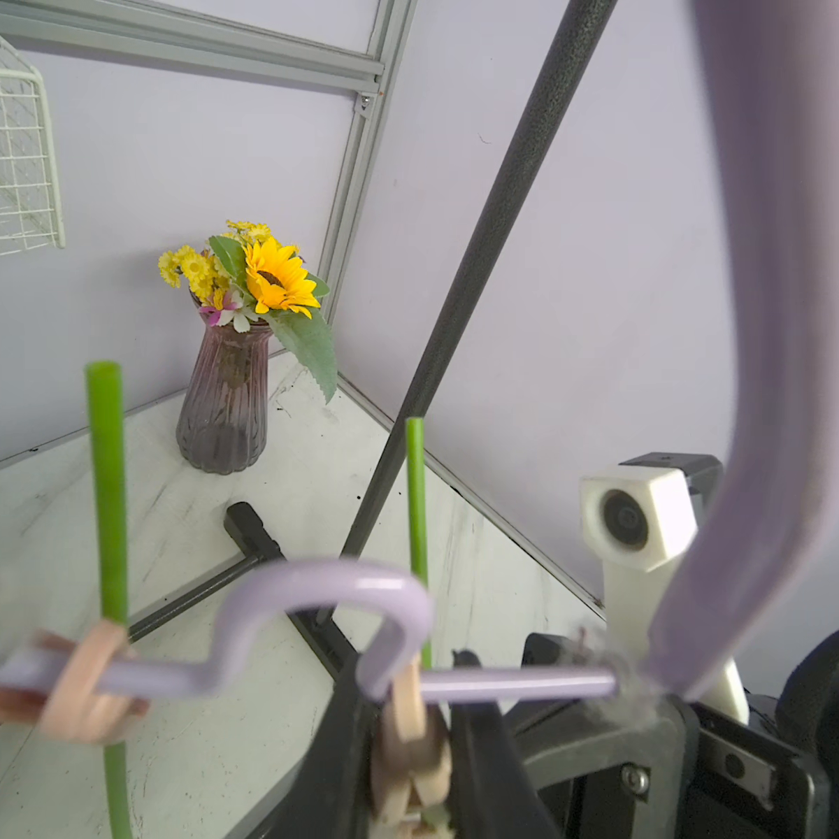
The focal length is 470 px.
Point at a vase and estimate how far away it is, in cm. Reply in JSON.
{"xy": [224, 414], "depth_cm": 53.0}
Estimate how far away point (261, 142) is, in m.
0.534
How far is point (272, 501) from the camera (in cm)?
57.1
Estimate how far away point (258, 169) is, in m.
0.554
